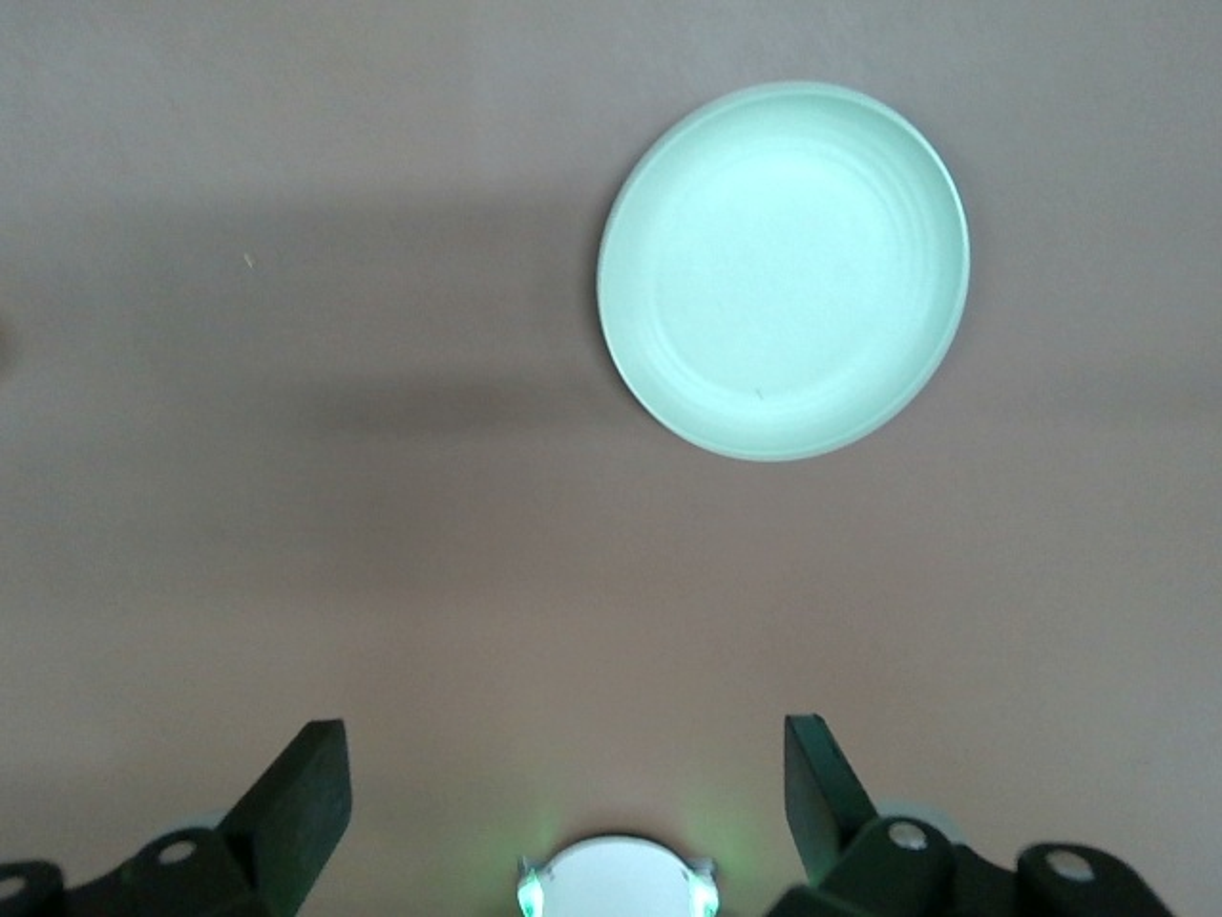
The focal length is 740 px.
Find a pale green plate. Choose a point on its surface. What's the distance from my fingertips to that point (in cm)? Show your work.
Where the fingertips would meet: pixel (567, 730), depth ≈ 16.4 cm
Pale green plate: pixel (783, 262), depth ≈ 46.0 cm
Forward = object depth - fingertip depth = 46.0 - 16.4 = 29.6 cm
Right of the fingertips ≈ 11.6 cm
Down from the fingertips ≈ -18.4 cm
Total distance = sqrt(forward^2 + right^2 + down^2) = sqrt(29.6^2 + 11.6^2 + (-18.4)^2) = 36.7 cm
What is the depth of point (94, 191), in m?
0.452
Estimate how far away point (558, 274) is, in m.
0.469
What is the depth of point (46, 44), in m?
0.421
